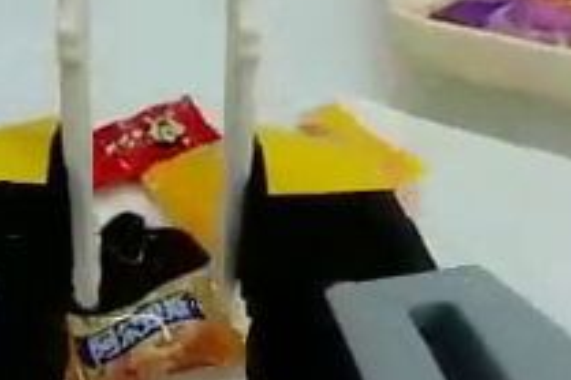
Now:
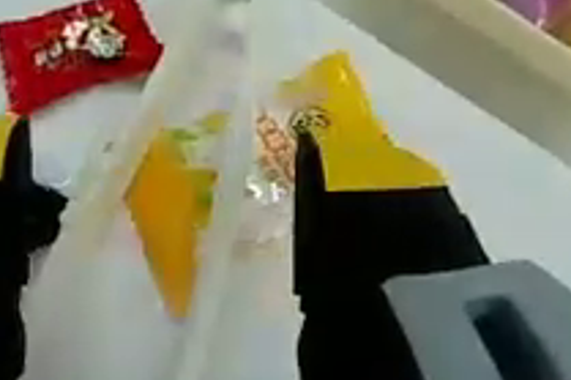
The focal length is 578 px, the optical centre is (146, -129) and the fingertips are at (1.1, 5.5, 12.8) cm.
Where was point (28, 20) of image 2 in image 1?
[101, 126]
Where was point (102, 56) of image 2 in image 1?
[165, 140]
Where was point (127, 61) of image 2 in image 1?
[187, 143]
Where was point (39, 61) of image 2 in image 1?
[109, 149]
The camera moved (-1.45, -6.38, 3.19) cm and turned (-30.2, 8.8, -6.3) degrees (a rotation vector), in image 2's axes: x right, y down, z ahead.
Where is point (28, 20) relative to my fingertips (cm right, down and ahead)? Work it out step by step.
In image 1: (101, 126)
Lens distortion: significant, but it mostly cancels in the depth
With the camera's turn undone = (101, 126) rotated by (30.2, -8.8, 6.3) degrees = (5, -203)
Shift in y = -203 − 20 = -223 px
Pixels from centre = -203 − (-129) = -74 px
Depth = (focal length × move down − pixels from centre × move ahead) / shift = (578 × (-6.38) − (-74) × 3.19) / (-223) = (-3687.64 − (-236.06)) / (-223) = -3451.58 / (-223) = 15.5 cm
Right of the camera ≈ -3.3 cm
Down from the camera ≈ 4.2 cm
From the fingertips = (right, down, depth) − fingertips = (-3.3, 4.2, 15.5) − (1.1, 5.5, 12.8) = (-4.4, -1.3, 2.7) cm
Between the fingers? no
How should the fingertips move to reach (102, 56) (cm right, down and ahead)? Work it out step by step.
In image 1: (165, 140)
Lens distortion: significant, but it mostly cancels in the depth
With the camera's turn undone = (165, 140) rotated by (30.2, -8.8, 6.3) degrees = (65, -186)
Shift in y = -186 − 56 = -242 px
Pixels from centre = -186 − (-129) = -57 px
Depth = (focal length × move down − pixels from centre × move ahead) / shift = (578 × (-6.38) − (-57) × 3.19) / (-242) = (-3687.64 − (-181.83)) / (-242) = -3505.81 / (-242) = 14.5 cm
Right of the camera ≈ -1.1 cm
Down from the camera ≈ 4.8 cm
From the fingertips = (right, down, depth) − fingertips = (-1.1, 4.8, 14.5) − (1.1, 5.5, 12.8) = (-2.2, -0.7, 1.7) cm
Between the fingers? no
